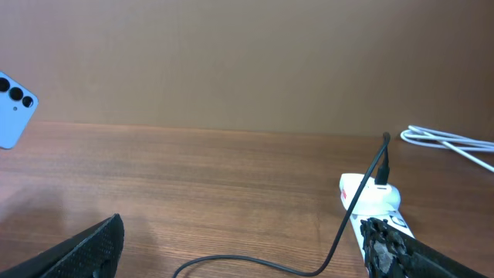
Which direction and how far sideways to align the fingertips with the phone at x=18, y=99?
Left 24.6 cm.
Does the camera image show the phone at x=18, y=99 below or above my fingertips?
Above.
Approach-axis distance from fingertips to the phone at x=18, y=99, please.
~18.8 cm.
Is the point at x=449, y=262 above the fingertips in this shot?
No.
